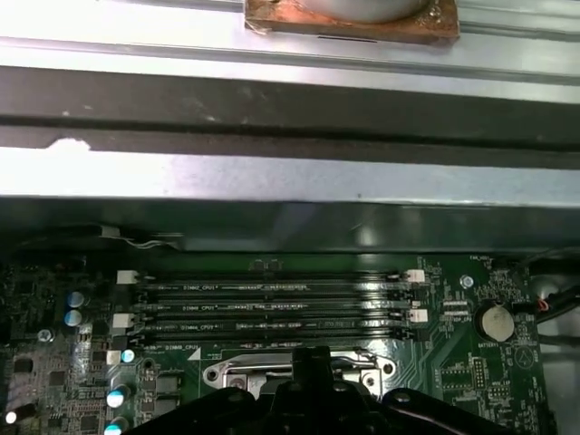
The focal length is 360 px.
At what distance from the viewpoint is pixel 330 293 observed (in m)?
0.201

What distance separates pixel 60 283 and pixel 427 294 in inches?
7.96

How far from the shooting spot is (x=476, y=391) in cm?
20.3

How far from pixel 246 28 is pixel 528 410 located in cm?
30.1

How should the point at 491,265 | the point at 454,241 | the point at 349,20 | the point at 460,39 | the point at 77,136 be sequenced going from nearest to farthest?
1. the point at 77,136
2. the point at 454,241
3. the point at 491,265
4. the point at 349,20
5. the point at 460,39

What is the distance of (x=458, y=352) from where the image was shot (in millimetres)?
206

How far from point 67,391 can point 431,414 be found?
0.170m

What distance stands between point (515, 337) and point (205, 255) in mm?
189

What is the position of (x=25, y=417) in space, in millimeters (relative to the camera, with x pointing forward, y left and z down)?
(168, 124, 92)

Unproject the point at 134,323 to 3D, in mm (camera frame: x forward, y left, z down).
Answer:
(174, 75, 50)

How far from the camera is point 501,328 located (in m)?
0.206

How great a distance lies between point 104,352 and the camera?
7.14 inches

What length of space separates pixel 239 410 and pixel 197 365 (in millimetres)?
92

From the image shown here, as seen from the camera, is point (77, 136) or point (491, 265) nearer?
point (77, 136)

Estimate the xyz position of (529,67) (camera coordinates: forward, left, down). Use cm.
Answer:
(27.2, -18.5, -11.9)

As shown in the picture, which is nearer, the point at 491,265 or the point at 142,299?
the point at 142,299

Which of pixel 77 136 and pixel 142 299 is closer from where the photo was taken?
pixel 77 136

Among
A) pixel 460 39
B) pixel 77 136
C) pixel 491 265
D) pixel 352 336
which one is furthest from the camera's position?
pixel 460 39

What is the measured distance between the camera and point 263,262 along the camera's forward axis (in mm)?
200

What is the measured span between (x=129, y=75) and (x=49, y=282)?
175 millimetres

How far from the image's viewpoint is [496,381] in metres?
0.206

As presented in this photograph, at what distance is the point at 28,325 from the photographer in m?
0.179

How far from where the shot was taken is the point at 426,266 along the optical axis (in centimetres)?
21.4
